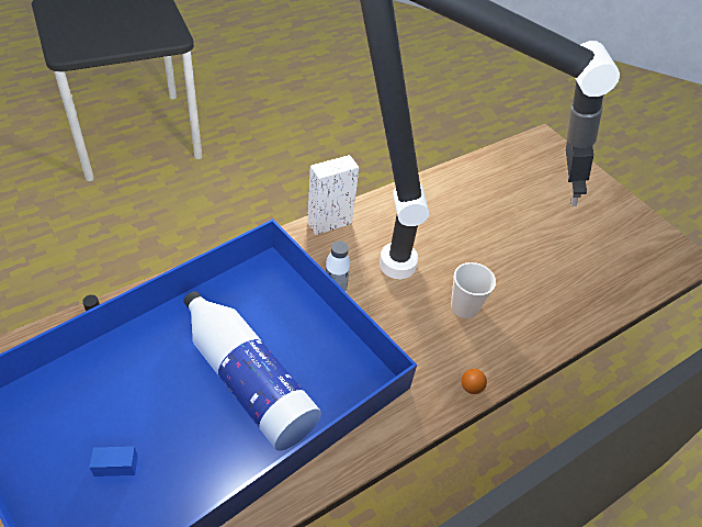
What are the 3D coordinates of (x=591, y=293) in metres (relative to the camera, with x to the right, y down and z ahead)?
(0.472, 0.059, 1.286)

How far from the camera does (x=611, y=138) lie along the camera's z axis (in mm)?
2677

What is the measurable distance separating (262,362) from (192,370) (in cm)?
15.3

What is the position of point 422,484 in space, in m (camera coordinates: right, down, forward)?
(0.181, 0.558, 1.656)

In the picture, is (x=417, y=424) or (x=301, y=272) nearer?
(x=417, y=424)

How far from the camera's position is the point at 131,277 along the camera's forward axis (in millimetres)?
2005

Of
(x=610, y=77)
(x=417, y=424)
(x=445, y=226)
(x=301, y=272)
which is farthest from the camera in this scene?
(x=445, y=226)

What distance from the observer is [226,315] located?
3.508 feet

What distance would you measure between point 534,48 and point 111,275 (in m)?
1.513

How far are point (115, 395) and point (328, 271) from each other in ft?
1.342

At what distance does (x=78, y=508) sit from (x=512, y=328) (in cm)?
77.6

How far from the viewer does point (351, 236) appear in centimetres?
133.1

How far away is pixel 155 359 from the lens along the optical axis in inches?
43.42

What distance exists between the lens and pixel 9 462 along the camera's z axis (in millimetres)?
969

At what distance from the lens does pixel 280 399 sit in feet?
3.206

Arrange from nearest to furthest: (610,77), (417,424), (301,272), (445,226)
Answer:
(610,77) < (417,424) < (301,272) < (445,226)

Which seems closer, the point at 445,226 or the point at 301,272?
the point at 301,272

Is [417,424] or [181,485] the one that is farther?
[417,424]

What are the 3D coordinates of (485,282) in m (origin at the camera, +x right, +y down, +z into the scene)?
(0.247, 0.035, 1.205)

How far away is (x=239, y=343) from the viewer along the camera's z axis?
3.395 ft

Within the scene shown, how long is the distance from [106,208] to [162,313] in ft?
3.804

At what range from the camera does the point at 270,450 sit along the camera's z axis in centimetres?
101.5

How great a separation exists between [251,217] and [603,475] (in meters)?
1.484
